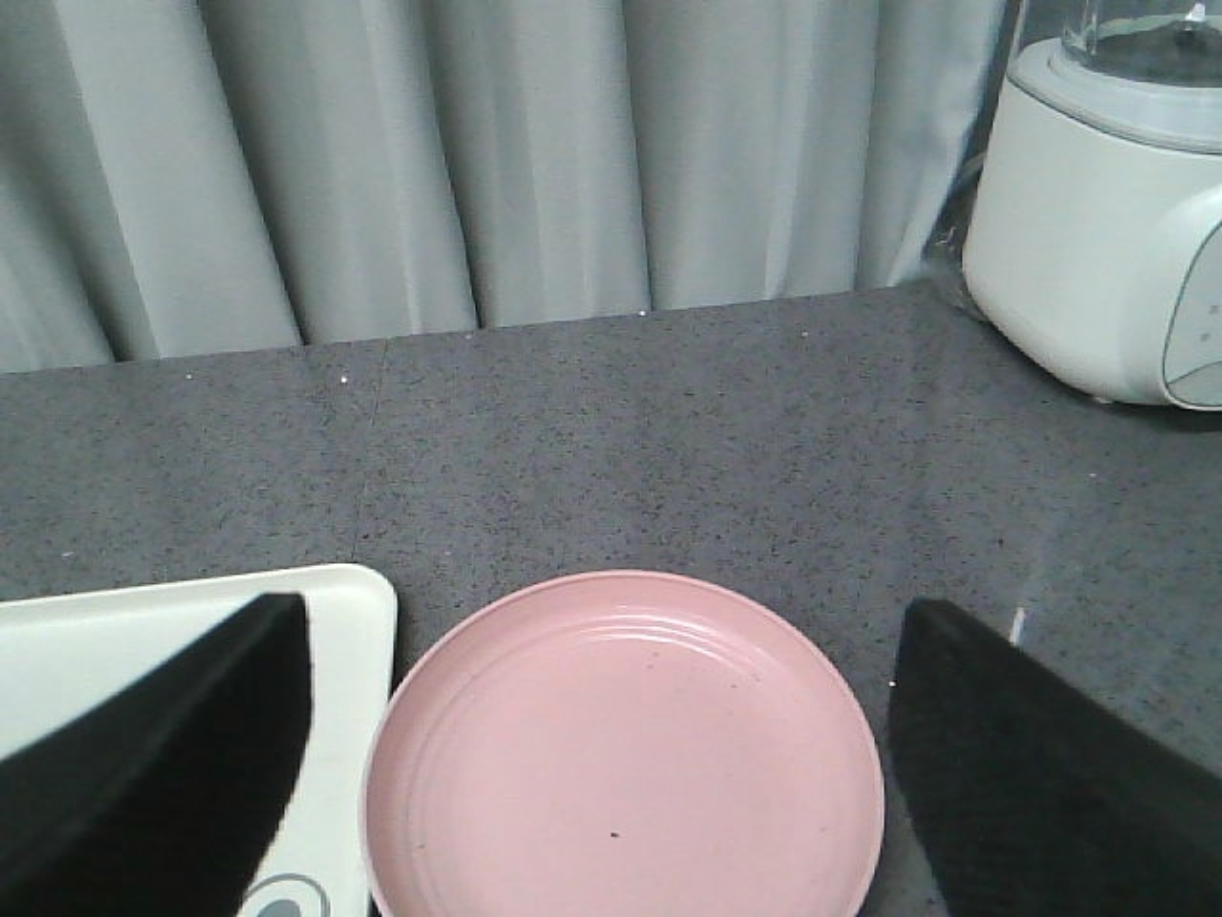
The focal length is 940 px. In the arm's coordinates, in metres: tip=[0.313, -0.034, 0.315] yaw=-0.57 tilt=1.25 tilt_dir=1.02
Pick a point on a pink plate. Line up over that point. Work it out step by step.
Pink plate: pixel (621, 744)
Where the gripper would land: below the picture
Error right in the picture ≈ -0.002 m
Error up in the picture ≈ 0.150 m
Picture right, in the arm's axes = (cos(yaw), sin(yaw)) = (cos(-0.57), sin(-0.57)) = (0.842, -0.540)
Picture up, in the arm's axes = (-sin(yaw), cos(yaw)) = (0.540, 0.842)
Move = error right * picture right + error up * picture up = -0.002 * (0.842, -0.540) + 0.150 * (0.540, 0.842) = (0.079, 0.127) m
Target = tip + move = (0.313, -0.034) + (0.079, 0.127) = (0.392, 0.093) m
Length of the move = sqrt(0.079^2 + 0.127^2) = 0.150 m
Lined up before the move (within 0.02 m)? 0.150 >= 0.02, so no
